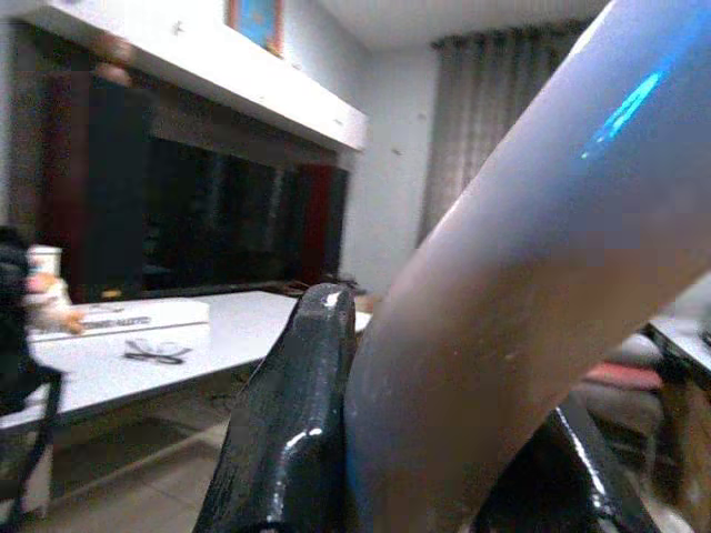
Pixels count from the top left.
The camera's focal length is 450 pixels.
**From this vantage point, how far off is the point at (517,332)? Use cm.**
About 6.2 cm from the camera.

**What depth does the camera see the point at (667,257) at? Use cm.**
That's 5.6 cm.

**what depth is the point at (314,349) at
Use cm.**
Estimated at 6.7 cm.

